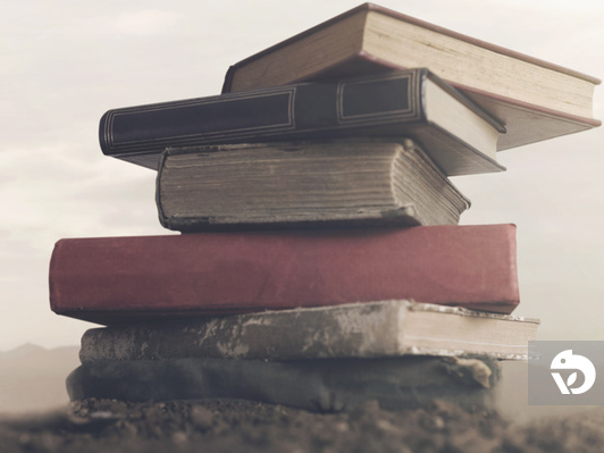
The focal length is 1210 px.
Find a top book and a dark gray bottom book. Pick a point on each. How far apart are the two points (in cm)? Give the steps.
Top book: pixel (437, 51), depth ≈ 58.1 cm
Dark gray bottom book: pixel (295, 380), depth ≈ 55.4 cm
Difference in the image plane ≈ 16.8 cm
Depth difference = 58.1 − 55.4 = 2.7 cm
Distance = √(difference in the image plane² + depth difference²) = √(16.8² + 2.7²) = 17.0 cm
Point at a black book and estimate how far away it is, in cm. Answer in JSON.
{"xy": [315, 120], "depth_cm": 56.7}
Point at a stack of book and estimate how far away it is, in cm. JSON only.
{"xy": [318, 227], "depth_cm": 58.0}
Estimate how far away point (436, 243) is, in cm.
56.4
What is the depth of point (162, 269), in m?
0.590
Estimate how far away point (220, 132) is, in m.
0.595
